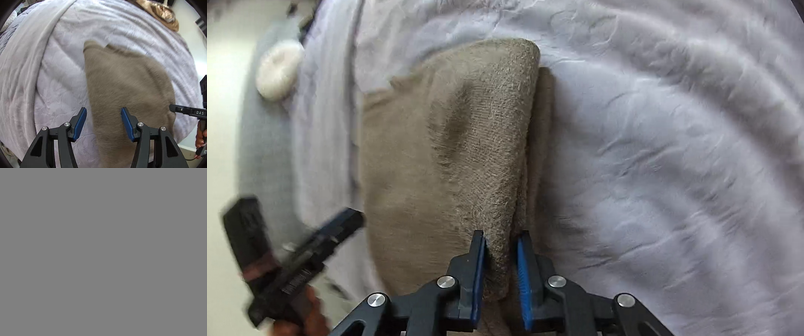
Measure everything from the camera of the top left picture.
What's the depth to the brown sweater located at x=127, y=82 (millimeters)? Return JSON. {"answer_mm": 149}
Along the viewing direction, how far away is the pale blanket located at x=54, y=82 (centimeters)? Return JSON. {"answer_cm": 16.2}
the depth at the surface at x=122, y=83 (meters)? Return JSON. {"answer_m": 0.146}
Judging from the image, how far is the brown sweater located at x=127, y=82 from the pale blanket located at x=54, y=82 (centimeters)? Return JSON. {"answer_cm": 16.1}
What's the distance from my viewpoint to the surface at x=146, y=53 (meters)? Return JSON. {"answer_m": 0.223}
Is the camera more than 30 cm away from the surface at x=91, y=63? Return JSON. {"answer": false}
